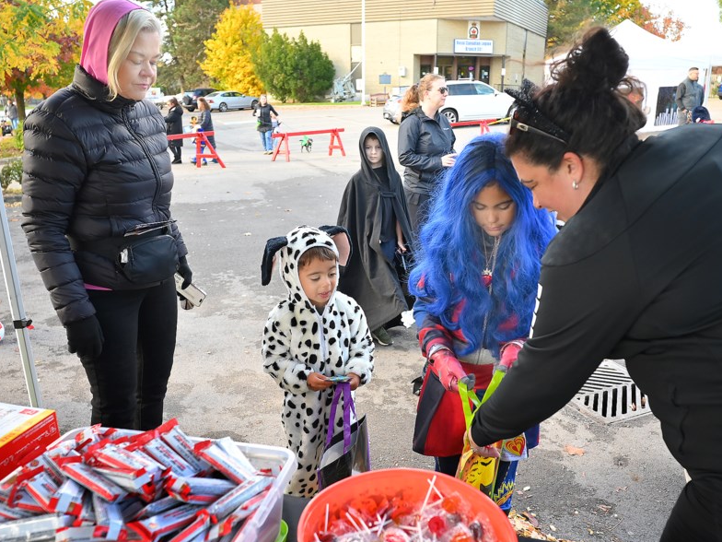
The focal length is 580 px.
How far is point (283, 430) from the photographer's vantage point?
3.52 meters

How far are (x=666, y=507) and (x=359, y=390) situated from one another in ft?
6.24

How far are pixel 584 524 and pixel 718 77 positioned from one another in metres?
54.7

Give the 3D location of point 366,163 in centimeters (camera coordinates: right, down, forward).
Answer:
(3, -83, 452)

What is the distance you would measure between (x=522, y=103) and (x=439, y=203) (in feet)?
2.79

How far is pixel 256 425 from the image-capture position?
3569 mm

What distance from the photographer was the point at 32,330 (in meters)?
4.94

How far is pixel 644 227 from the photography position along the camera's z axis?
1211 mm

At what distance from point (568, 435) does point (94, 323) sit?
281 centimetres

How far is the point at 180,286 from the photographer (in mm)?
2873

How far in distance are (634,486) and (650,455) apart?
0.35 meters

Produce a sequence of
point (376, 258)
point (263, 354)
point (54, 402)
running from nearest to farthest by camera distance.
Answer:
1. point (263, 354)
2. point (54, 402)
3. point (376, 258)

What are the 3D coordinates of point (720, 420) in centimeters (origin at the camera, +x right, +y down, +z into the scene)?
(76, 32, 127)

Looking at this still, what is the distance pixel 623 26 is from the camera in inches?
635

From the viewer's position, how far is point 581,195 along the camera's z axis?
1428 millimetres

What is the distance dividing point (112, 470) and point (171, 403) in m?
2.87

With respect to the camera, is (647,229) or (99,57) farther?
(99,57)

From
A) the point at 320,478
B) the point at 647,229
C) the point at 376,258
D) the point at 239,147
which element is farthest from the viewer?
the point at 239,147

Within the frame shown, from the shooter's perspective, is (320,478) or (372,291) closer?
(320,478)

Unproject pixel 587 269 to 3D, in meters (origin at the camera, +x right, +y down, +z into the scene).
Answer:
(0.48, 0.00, 1.26)

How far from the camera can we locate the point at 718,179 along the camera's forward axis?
123cm

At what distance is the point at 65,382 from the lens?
4.09 m

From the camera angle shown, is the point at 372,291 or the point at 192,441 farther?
the point at 372,291
